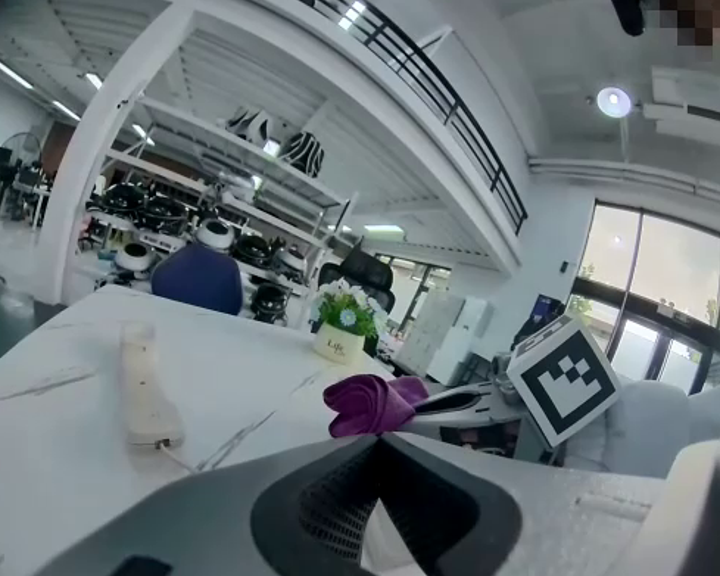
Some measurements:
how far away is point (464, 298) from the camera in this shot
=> Around 381.3 cm
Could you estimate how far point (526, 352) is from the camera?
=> Around 13.3 cm
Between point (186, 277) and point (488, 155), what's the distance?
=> Around 376.6 cm
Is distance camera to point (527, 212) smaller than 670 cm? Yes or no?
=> Yes
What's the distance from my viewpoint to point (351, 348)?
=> Around 51.8 cm
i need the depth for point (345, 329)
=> Around 52.0 cm
